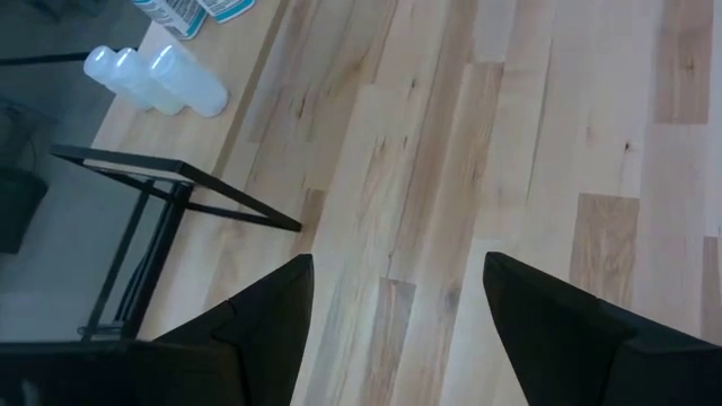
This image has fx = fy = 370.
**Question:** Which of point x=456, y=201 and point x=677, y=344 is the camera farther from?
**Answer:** Point x=456, y=201.

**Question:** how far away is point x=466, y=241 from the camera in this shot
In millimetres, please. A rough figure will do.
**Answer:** Approximately 359 millimeters.

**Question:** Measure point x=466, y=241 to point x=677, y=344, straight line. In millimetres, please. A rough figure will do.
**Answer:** Approximately 309 millimeters.

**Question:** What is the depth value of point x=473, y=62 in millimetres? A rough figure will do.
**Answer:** Approximately 421 millimeters.

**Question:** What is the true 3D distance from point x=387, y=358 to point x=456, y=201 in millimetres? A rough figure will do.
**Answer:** Approximately 170 millimeters.

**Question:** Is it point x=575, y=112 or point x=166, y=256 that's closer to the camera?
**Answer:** Point x=575, y=112.

